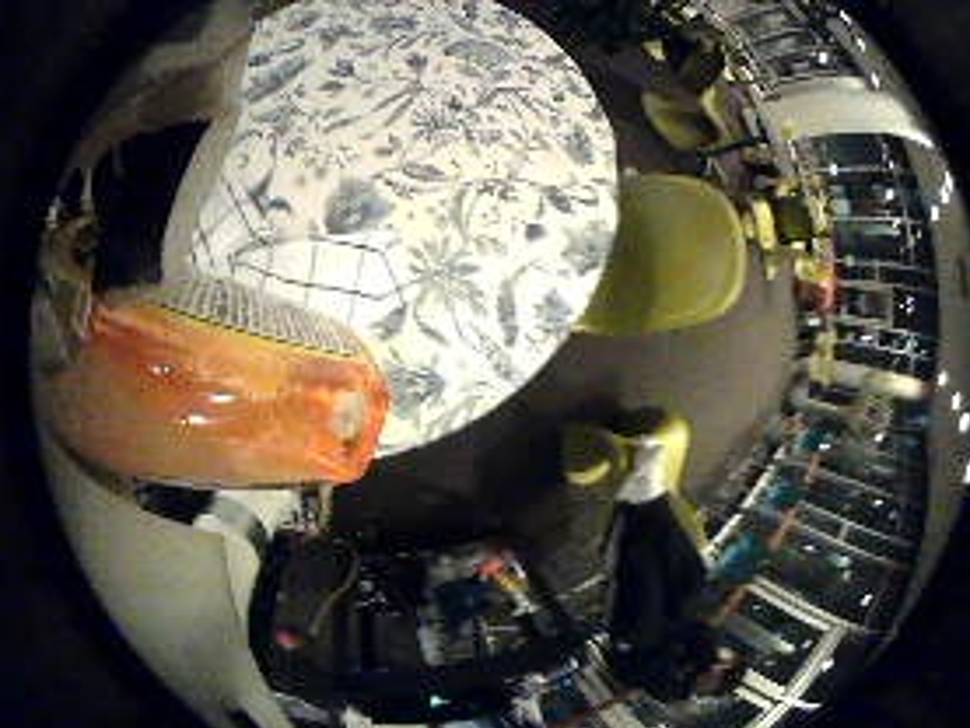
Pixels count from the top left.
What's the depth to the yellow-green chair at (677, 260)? 60 cm.
